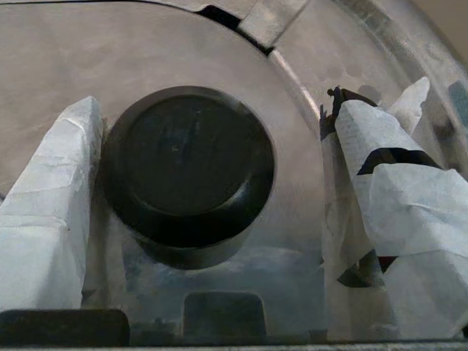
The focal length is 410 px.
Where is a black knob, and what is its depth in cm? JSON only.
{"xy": [188, 158], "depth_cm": 10.3}
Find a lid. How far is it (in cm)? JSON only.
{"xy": [31, 45], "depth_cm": 15.7}
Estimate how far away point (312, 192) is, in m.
0.120
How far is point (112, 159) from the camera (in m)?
0.105
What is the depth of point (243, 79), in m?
0.147
